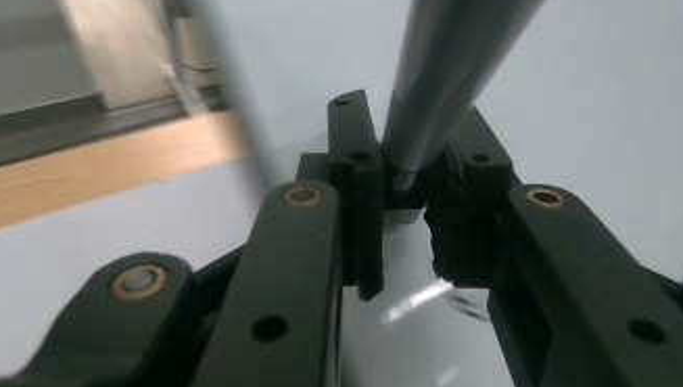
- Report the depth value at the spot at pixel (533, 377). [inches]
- Somewhere near 2.8 inches.
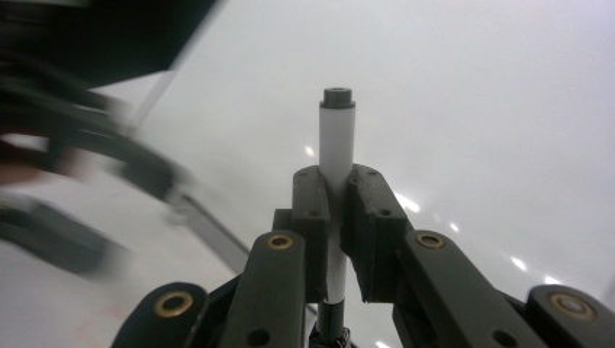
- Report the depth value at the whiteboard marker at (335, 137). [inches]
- Somewhere near 3.7 inches.
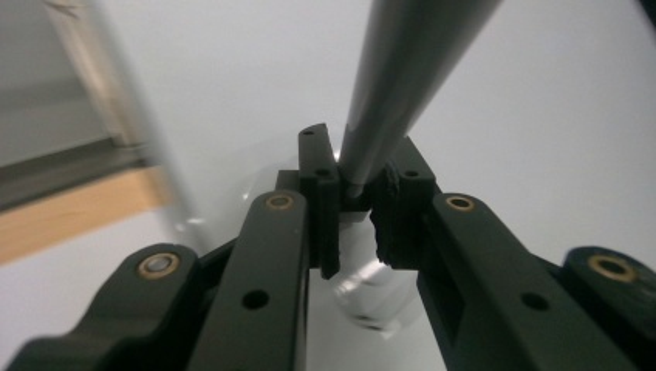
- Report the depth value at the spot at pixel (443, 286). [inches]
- Somewhere near 3.1 inches.
